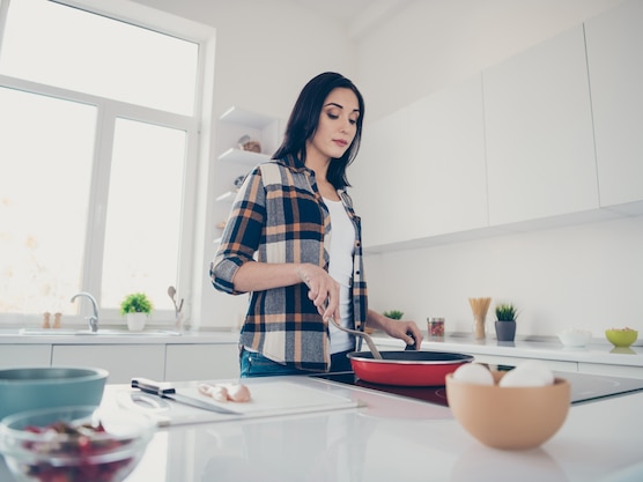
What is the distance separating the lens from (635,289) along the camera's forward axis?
6.87 feet

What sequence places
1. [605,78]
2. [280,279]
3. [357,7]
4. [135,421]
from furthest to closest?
[357,7], [605,78], [280,279], [135,421]

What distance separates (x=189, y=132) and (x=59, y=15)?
104 cm

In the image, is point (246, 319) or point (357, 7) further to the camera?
point (357, 7)

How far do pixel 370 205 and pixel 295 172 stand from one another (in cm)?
188

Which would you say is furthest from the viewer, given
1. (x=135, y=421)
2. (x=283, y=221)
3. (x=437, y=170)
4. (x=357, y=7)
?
(x=357, y=7)

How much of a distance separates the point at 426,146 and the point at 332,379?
205 cm

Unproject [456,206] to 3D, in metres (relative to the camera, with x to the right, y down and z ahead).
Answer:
(0.72, -0.19, 2.57)

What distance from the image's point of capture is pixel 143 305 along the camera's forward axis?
9.68 feet

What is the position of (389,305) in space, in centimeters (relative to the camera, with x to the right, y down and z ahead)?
(49, 47, 347)

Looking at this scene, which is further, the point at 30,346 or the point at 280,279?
the point at 30,346

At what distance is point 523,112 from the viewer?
2272mm

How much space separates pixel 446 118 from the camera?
2667 millimetres

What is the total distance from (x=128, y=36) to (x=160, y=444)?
3.44 meters

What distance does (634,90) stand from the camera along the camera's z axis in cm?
187

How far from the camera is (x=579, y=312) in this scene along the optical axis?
7.51ft

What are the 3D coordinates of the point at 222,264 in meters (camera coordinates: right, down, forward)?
(-0.22, 0.05, 1.09)

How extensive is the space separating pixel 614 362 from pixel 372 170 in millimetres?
1868

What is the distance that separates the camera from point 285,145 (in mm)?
1389

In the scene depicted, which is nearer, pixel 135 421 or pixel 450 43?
pixel 135 421

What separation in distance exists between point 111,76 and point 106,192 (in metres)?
0.80

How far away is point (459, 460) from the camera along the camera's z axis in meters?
0.46

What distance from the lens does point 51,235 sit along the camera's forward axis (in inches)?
113
